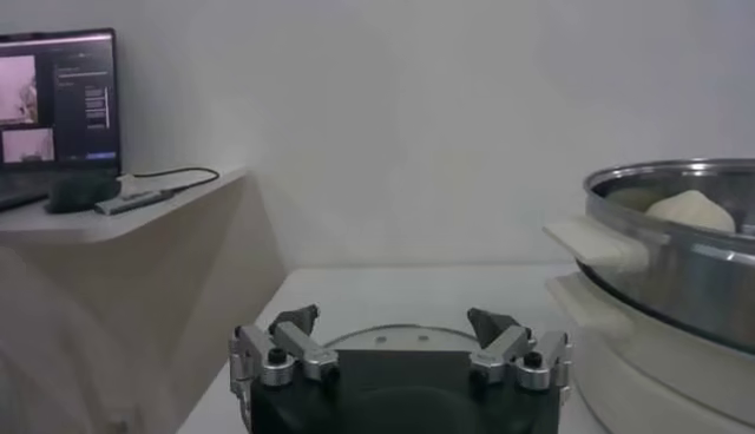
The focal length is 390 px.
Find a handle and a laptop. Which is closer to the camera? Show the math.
Handle: at (598, 245), depth ≈ 29.7 cm
Laptop: at (59, 90), depth ≈ 68.2 cm
Comparison: 29.7 < 68.2
Closer: handle
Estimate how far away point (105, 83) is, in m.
0.674
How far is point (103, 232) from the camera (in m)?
0.399
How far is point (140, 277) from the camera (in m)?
0.815
